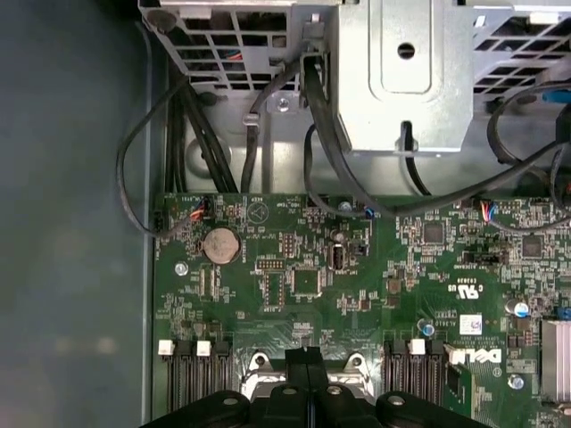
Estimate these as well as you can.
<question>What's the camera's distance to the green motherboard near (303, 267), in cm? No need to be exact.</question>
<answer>About 21 cm</answer>
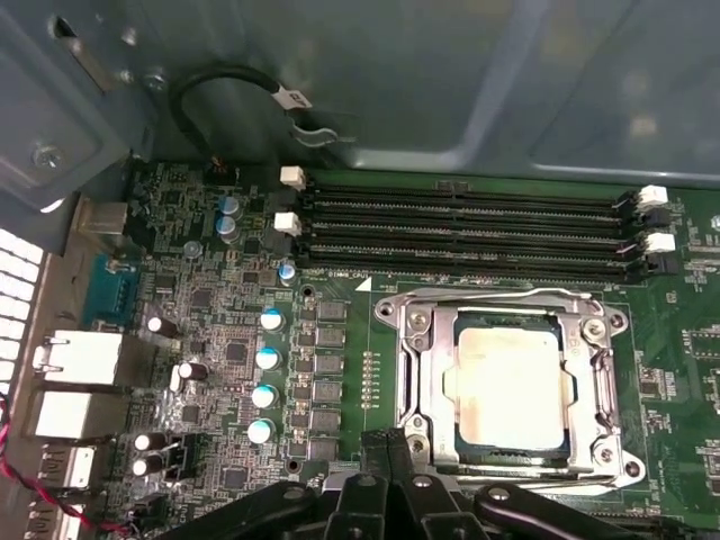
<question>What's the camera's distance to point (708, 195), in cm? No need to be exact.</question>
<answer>About 20 cm</answer>
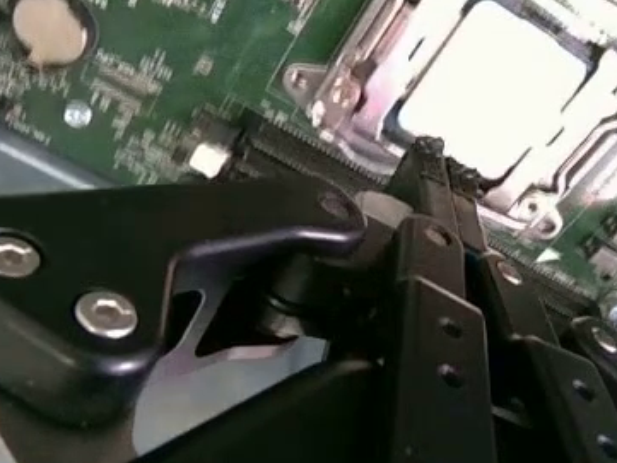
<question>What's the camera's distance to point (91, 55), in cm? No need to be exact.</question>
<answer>About 20 cm</answer>
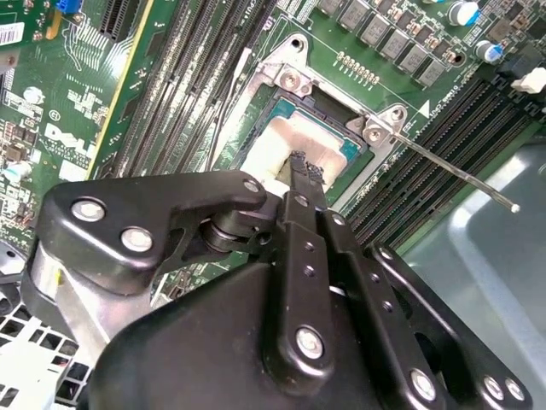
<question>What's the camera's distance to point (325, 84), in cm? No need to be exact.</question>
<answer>About 15 cm</answer>
